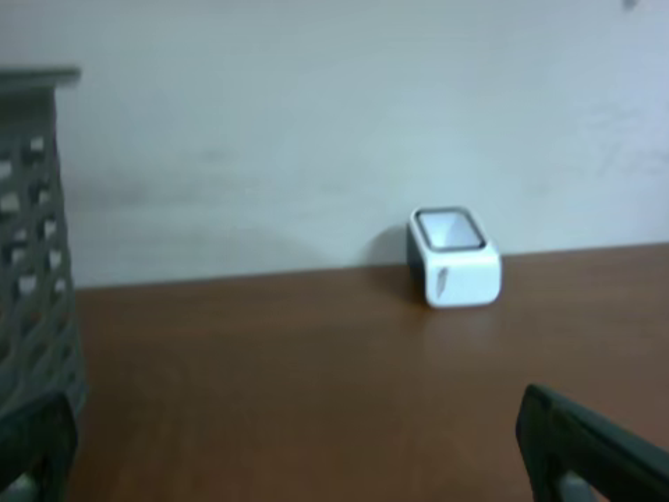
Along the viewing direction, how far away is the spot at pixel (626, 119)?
Approximately 65.5 cm

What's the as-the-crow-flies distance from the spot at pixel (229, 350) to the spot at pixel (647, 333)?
Approximately 44.4 cm

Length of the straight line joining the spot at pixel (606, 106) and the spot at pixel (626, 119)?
Approximately 3.8 cm

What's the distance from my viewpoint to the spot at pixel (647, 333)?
Approximately 50.0 cm

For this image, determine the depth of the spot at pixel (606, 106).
Approximately 64.3 cm

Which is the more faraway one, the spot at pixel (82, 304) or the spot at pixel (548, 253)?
The spot at pixel (548, 253)

